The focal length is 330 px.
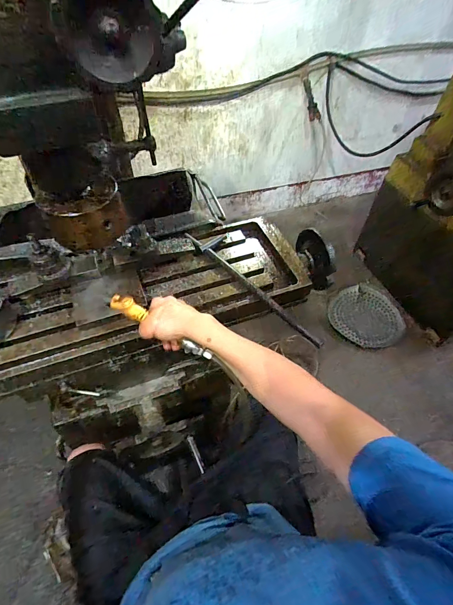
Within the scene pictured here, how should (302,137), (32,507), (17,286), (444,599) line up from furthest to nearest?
(302,137), (32,507), (17,286), (444,599)

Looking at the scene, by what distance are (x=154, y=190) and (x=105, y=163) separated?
414 mm

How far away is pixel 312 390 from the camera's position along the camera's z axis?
1.346ft

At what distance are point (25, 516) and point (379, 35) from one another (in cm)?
244.4

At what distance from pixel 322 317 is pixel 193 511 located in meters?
1.245

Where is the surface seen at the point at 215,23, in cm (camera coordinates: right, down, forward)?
(-4.4, -116.2, 136.4)

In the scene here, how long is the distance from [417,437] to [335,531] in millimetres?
1005

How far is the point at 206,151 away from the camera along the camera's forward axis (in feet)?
5.831

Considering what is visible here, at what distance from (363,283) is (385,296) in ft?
0.485

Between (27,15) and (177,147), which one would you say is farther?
(177,147)

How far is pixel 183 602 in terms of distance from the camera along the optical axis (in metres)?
0.313

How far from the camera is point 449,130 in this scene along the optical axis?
4.025 feet

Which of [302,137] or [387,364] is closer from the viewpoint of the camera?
[387,364]

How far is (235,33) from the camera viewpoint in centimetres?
141.7

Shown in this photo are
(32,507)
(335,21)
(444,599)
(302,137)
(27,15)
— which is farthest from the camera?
(302,137)

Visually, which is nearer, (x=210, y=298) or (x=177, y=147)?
(x=210, y=298)

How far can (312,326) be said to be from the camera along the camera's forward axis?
1.700m

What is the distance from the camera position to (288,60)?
1527 millimetres

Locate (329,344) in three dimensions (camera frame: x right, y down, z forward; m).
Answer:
(0.520, 0.211, 1.655)

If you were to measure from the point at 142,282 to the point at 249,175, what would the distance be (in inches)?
60.41

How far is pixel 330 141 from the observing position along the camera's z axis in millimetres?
1863

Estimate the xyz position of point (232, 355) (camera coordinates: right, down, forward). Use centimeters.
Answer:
(0.9, 7.3, 45.2)

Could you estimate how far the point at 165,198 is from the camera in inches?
35.12
